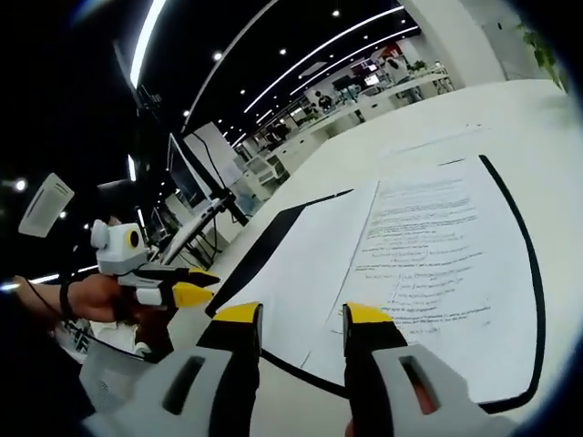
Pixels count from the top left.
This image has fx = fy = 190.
What distance separates point x=406, y=135 from the camera, in mm?
=> Depth: 423mm.
Tell me the distance from the viewpoint to point x=363, y=263. Use mm.
=> The camera is 196mm from point x=363, y=263.
Seen from the camera, which is farther off, point x=441, y=337 or point x=281, y=301?
=> My answer is point x=281, y=301.
What is the depth value of point x=383, y=97, in mm?
=> Somewhere near 1683mm.
How far do you reckon point x=368, y=216 is from point x=383, y=97, in mm?
=> They're about 2176mm apart.
distance camera point x=201, y=147
Use mm.
=> Roughly 3952mm.
Estimate depth: point x=368, y=216. Use mm.
=> Estimated at 255mm.
I need the actual distance from point x=406, y=135 to point x=441, y=337, not the on-screen one. Use mm.
=> My estimate is 501mm.
